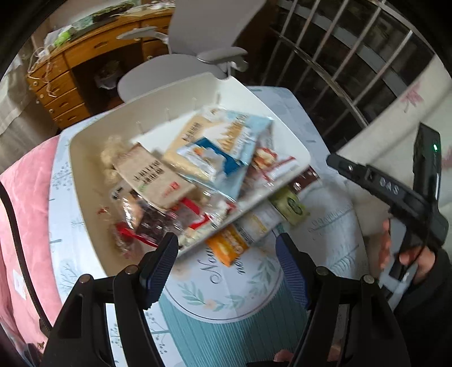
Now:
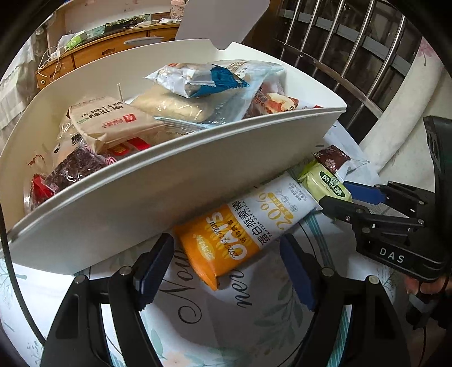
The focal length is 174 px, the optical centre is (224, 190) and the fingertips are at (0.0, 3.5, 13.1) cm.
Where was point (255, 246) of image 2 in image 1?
[246, 246]
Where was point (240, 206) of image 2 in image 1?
[238, 225]
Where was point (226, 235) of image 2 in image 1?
[233, 241]
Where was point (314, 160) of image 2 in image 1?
[285, 187]
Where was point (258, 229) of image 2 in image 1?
[247, 237]
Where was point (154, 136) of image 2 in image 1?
[191, 194]
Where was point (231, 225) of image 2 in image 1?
[234, 236]
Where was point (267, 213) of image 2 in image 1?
[253, 228]
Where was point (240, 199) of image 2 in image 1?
[239, 221]
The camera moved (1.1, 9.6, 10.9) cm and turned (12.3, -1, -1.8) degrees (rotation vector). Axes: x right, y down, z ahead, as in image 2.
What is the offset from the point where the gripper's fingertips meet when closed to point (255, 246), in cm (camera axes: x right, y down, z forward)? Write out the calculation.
In image 1: (246, 246)
Lens distortion: small
With the camera's turn undone = (246, 246) rotated by (-12.3, 1, 1.8) degrees = (249, 292)
Disparity in y = 292 - 246 = 46 px
Pixels from centre = 292 - 190 = 102 px
Depth = (focal length * move down - pixels from centre * move ahead) / disparity = (174 * 9.6 - 102 * 10.9) / 46 = (1670.4 - 1111.8) / 46 = 558.6 / 46 = 12.1 cm
Right of the camera ~ 2.3 cm
Down from the camera ~ 4.1 cm
From the fingertips = (right, down, depth) - fingertips = (2.3, 4.1, 12.1) - (0.0, 3.5, 13.1) = (2.3, 0.6, -1.0) cm
Would the fingertips close on that exact spot? maybe
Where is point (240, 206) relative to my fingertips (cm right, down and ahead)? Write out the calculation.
In image 1: (238, 225)
Lens distortion: small
With the camera's turn undone = (238, 225) rotated by (-12.3, 1, 1.8) degrees = (240, 267)
Disparity in y = 267 - 206 = 61 px
Pixels from centre = 267 - 190 = 77 px
Depth = (focal length * move down - pixels from centre * move ahead) / disparity = (174 * 9.6 - 77 * 10.9) / 61 = (1670.4 - 839.3) / 61 = 831.1 / 61 = 13.6 cm
Right of the camera = (x - centre x) * depth / focal length = (240 - 224) * 13.6 / 174 = 1.3 cm
Down from the camera = (y - centre y) * depth / focal length = (206 - 190) * 13.6 / 174 = 1.3 cm
From the fingertips = (right, down, depth) - fingertips = (1.3, 1.3, 13.6) - (0.0, 3.5, 13.1) = (1.3, -2.2, 0.5) cm
Would the fingertips close on that exact spot? no
